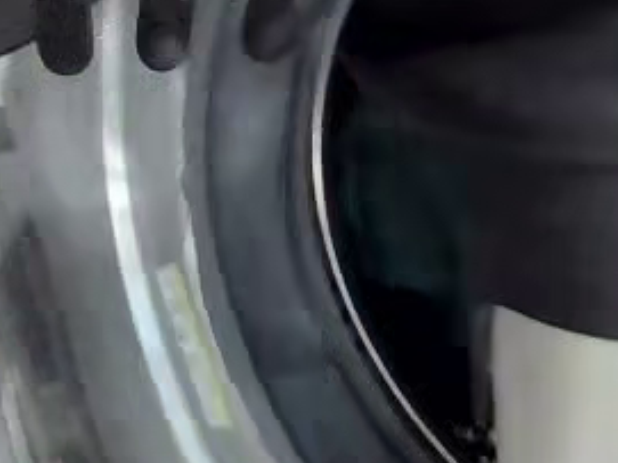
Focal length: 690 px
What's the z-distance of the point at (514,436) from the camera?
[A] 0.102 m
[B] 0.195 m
A
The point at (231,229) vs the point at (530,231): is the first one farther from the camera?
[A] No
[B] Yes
B
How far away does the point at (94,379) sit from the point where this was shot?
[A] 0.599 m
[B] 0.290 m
A
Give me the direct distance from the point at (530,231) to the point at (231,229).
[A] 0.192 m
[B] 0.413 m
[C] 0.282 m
C
